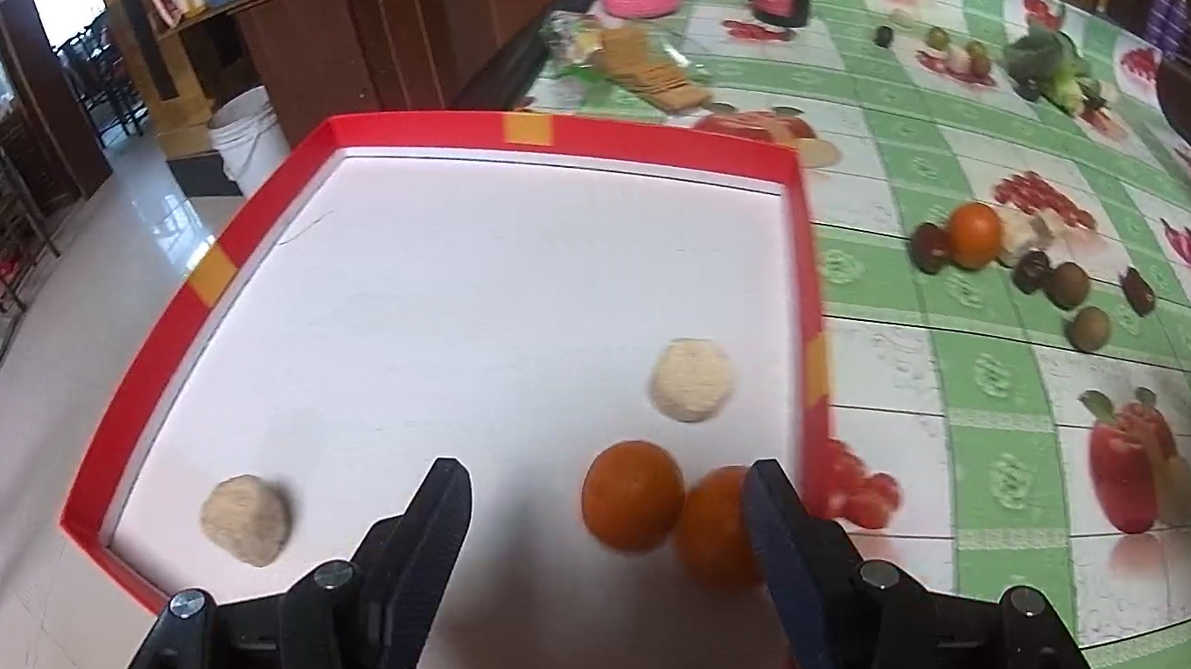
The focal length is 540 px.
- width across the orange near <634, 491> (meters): 0.028
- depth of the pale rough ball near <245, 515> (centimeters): 13.2
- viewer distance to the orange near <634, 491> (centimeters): 13.5
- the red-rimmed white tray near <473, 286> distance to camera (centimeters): 21.7
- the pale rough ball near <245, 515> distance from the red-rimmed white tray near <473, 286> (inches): 5.0
